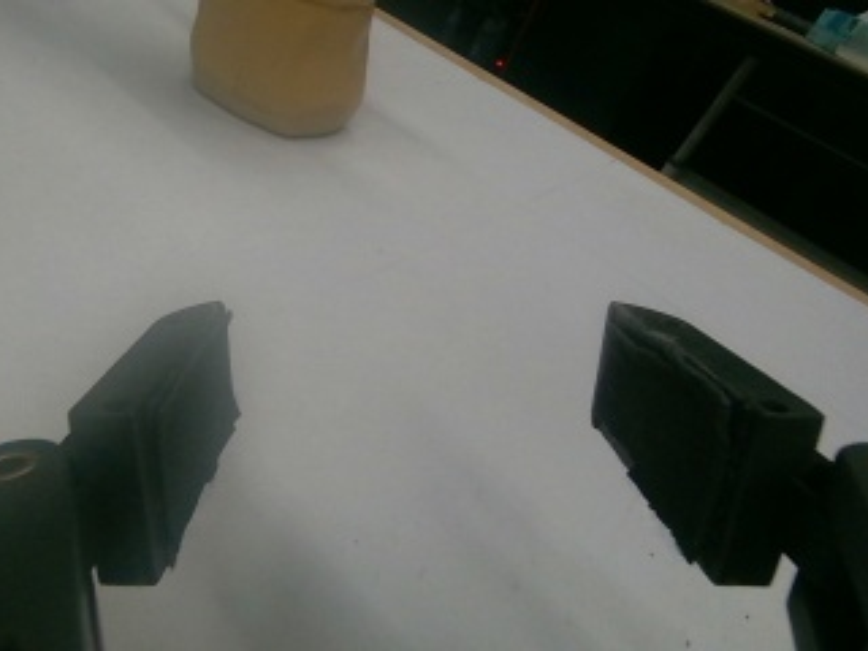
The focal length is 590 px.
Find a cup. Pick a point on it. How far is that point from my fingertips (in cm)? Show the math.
Where the fingertips would meet: at (414, 359), depth: about 11.2 cm
Cup: at (283, 63), depth: about 25.0 cm
Ahead = object depth - fingertip depth = 25.0 - 11.2 = 13.8 cm
Right of the fingertips: about -4.5 cm
Down from the fingertips: about -11.8 cm
Total distance = sqrt(ahead^2 + right^2 + down^2) = sqrt(13.8^2 + (-4.5)^2 + (-11.8)^2) = 18.7 cm
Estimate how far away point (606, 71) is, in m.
1.560
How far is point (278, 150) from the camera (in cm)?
26.2
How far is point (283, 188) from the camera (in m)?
0.240
